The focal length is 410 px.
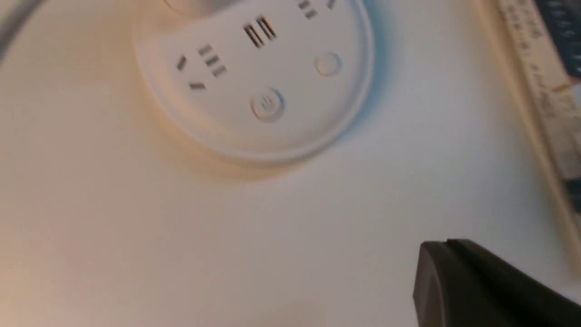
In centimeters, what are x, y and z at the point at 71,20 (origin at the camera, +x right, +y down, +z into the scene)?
(-12.2, -8.2, 22.8)

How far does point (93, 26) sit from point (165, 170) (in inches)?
3.57

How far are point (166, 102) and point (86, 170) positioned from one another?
2.33 inches

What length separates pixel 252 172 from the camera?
0.757 feet

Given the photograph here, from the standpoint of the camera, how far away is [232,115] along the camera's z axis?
0.663 ft

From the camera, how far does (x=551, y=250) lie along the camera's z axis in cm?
24.0

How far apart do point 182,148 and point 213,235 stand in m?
0.051

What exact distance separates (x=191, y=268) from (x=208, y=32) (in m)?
0.122

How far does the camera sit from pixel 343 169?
0.787ft

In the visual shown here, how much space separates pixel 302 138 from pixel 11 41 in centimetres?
16.5

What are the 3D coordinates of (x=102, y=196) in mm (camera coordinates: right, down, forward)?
(-99, 15, 216)

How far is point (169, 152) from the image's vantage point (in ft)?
0.738

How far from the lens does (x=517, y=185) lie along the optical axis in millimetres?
249

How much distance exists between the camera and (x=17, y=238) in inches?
8.11

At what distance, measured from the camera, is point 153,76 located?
20.3 centimetres

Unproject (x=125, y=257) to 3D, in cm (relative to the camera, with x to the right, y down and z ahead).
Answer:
(-8.6, 4.6, 21.3)

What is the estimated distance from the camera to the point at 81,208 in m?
0.213

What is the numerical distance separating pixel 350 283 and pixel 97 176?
14.8 cm
